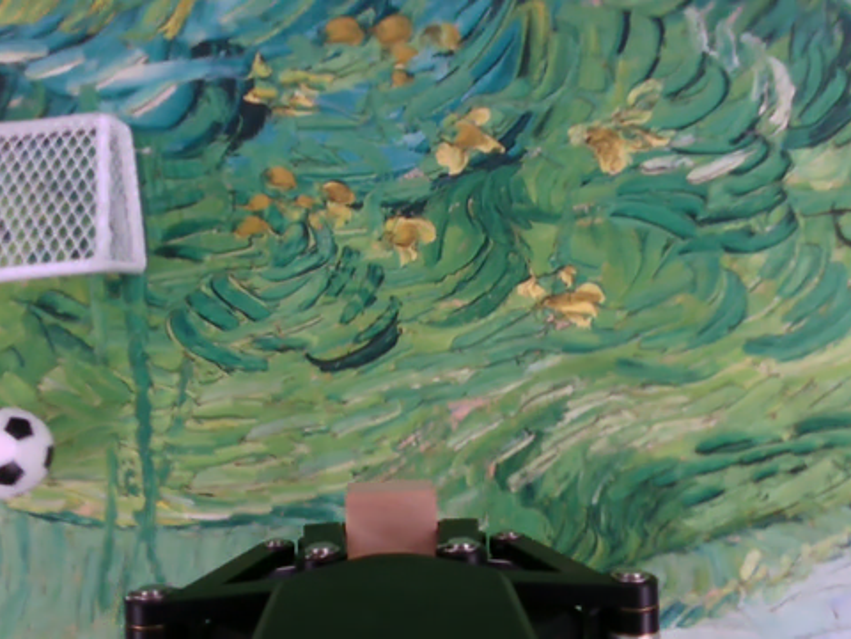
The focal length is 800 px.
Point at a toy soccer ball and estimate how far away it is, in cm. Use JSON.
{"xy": [0, 451], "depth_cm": 30.3}
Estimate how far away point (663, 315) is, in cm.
34.8
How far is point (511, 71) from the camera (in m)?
0.344
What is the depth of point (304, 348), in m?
0.341
